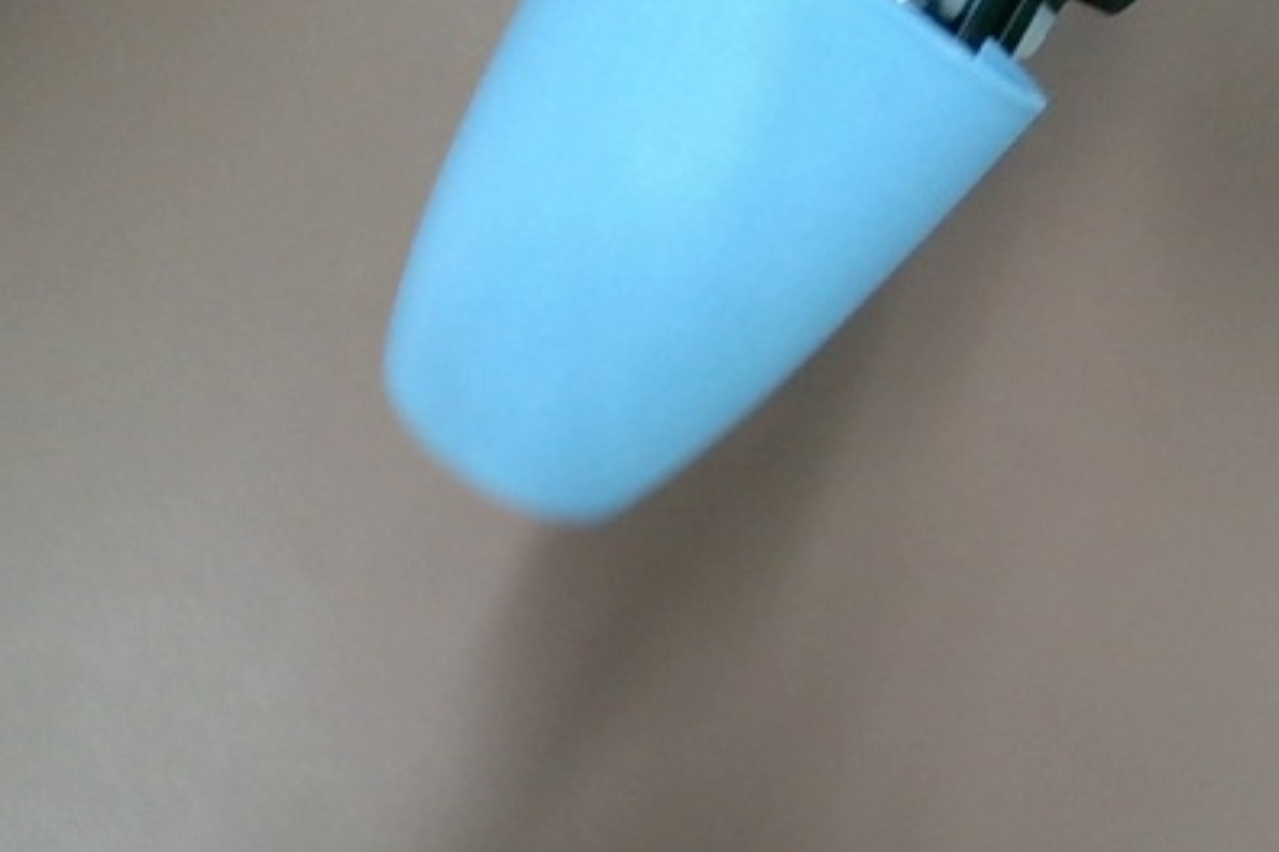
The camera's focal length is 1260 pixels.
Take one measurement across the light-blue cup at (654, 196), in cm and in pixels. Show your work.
Physical size ≈ 9.3 cm
Endpoints: (496, 57), (821, 344)
Size in pixels = √((821 - 496)² + (344 - 57)²) = 434 px
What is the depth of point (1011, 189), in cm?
59.2
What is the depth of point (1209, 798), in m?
0.550
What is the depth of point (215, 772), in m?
0.437
